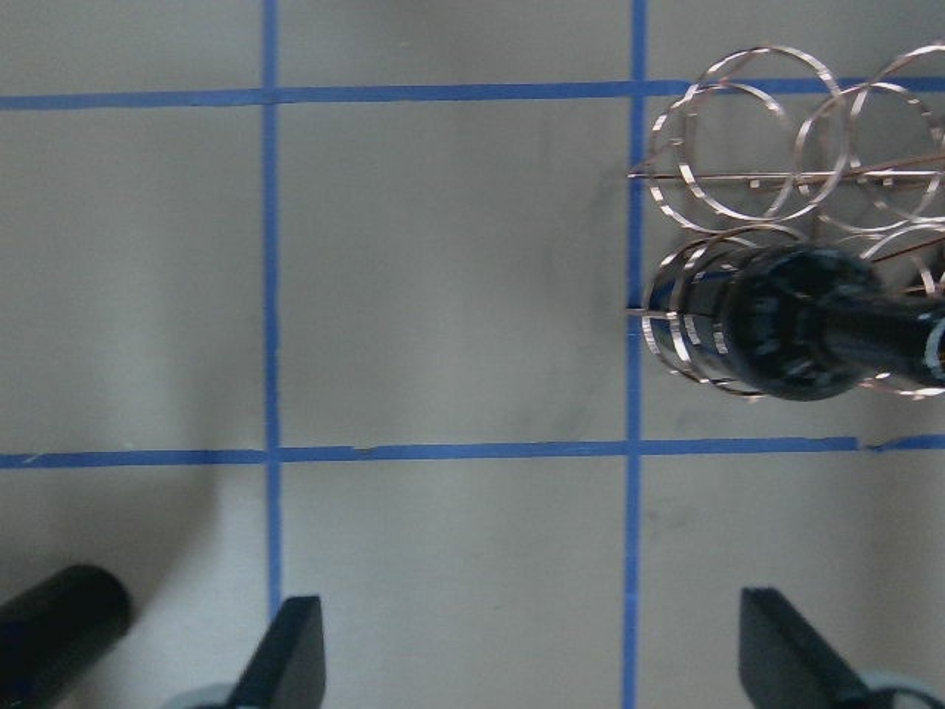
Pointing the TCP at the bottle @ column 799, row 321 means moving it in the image up.
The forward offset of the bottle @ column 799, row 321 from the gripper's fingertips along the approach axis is 12.2 cm.
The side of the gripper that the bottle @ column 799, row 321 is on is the right.
